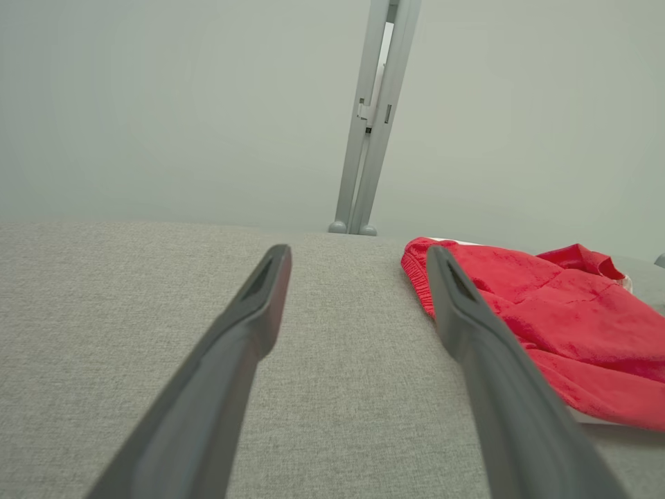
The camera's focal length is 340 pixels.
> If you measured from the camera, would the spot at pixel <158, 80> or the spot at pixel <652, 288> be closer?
the spot at pixel <652, 288>
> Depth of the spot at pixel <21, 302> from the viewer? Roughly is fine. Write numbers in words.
ten inches
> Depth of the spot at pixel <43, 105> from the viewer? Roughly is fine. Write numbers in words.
twenty-three inches
